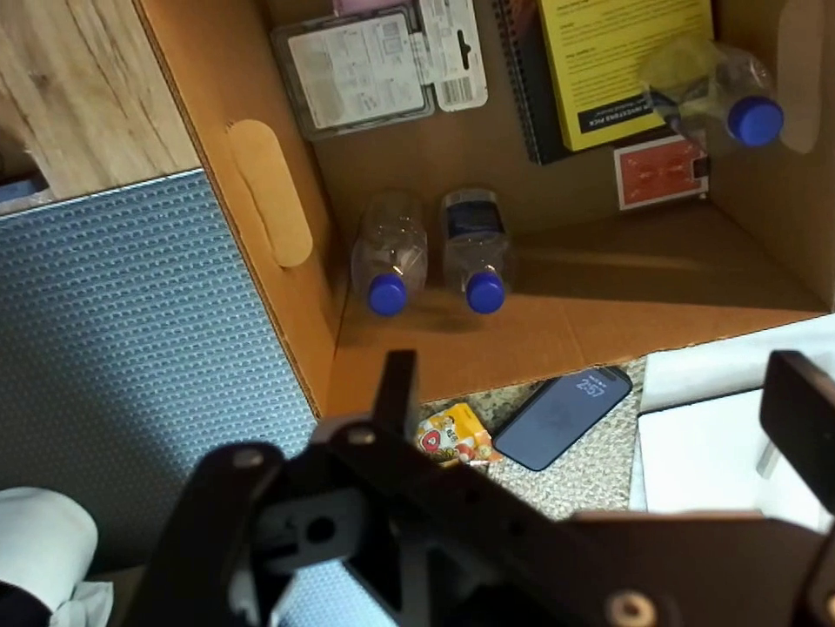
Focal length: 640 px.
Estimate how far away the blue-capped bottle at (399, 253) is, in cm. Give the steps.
Actual size ≈ 6.2 cm
Edge pixels: (352, 253), (426, 253)
Size in pixels = 426 - 352 = 74 px
Depth = focal length × actual size / size in pixels = 640 × 6.2 / 74 = 53.6 cm
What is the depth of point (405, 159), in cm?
62.3
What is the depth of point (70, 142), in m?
1.397
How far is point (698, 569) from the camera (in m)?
0.086
